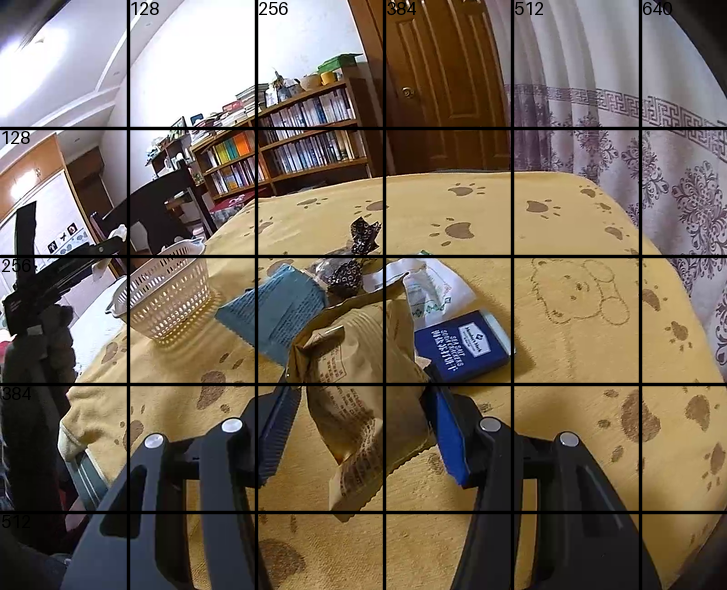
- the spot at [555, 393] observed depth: 15.3 centimetres
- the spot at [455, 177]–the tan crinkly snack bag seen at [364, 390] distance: 50.3 centimetres
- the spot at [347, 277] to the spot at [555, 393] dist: 21.3 centimetres
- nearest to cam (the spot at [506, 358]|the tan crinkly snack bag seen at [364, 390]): the tan crinkly snack bag seen at [364, 390]
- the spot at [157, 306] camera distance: 27.4 centimetres
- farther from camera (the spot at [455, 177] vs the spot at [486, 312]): the spot at [455, 177]
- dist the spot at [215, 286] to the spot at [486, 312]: 36.9 centimetres
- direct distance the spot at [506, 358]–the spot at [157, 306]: 36.3 centimetres
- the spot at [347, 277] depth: 27.8 centimetres
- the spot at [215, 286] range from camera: 38.5 centimetres
